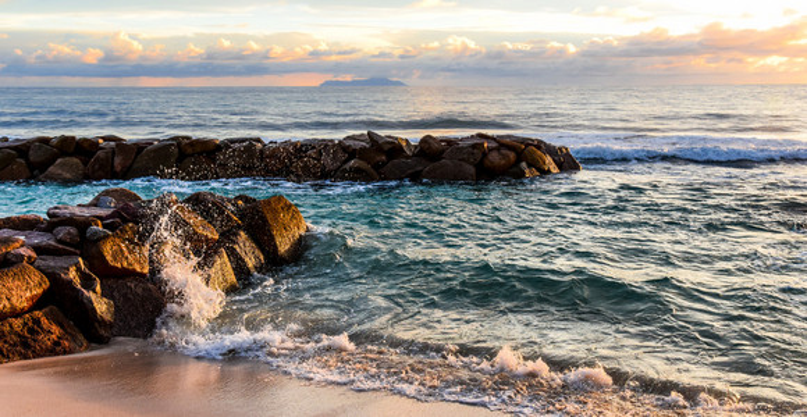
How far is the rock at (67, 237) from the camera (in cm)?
606.2
